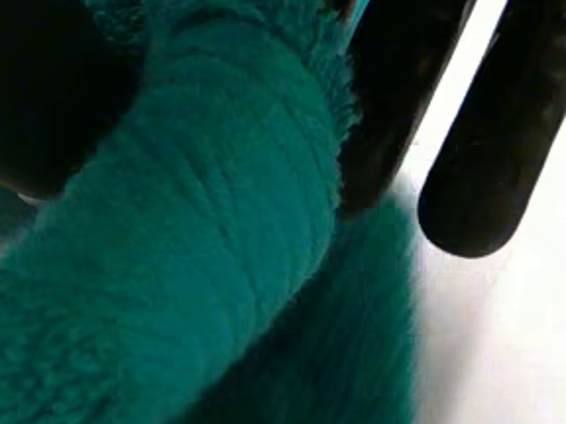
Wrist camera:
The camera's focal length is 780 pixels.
<question>Report the depth value at point 464,423. (Unit: inches)</question>
<answer>The depth is 6.7 inches.</answer>
<question>Tell me the distance between the camera and point 549,397. (Unit: inches)</question>
<answer>I'd estimate 7.3 inches.</answer>
<question>Estimate depth: point 519,232. (Unit: inches)</question>
<answer>It's 9.5 inches away.</answer>
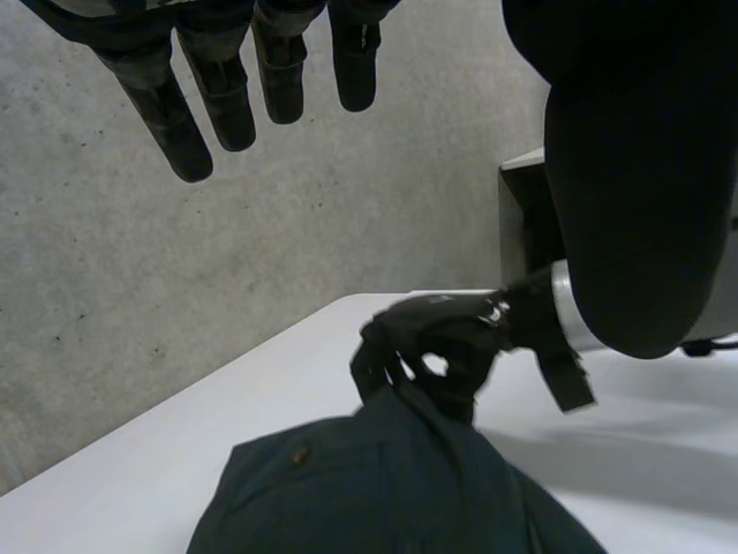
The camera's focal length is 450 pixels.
<question>Report the depth value at point 393,146. (Unit: inches)</question>
<answer>The depth is 47.2 inches.</answer>
<question>Tell me the distance between the camera and point 60,420. (Unit: inches)</question>
<answer>I'd estimate 23.5 inches.</answer>
<question>Estimate depth: point 648,470. (Unit: inches)</question>
<answer>It's 13.5 inches away.</answer>
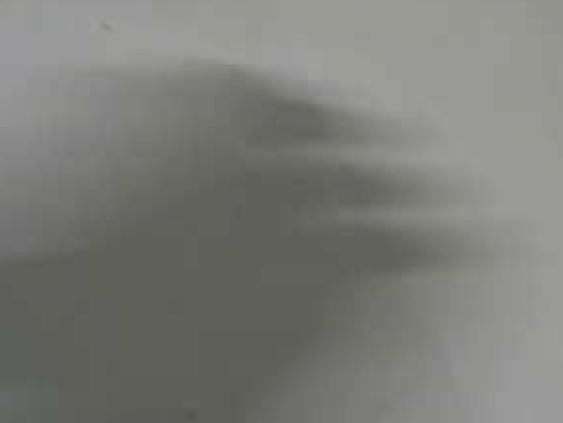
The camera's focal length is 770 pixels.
<question>Report the depth value at point 460,153. (Unit: inches)</question>
<answer>The depth is 10.8 inches.</answer>
<question>Tell me the distance between the camera and point 493,264. (Unit: inches)</question>
<answer>I'd estimate 9.6 inches.</answer>
<question>Estimate depth: point 125,291. (Unit: inches)</question>
<answer>It's 6.5 inches away.</answer>
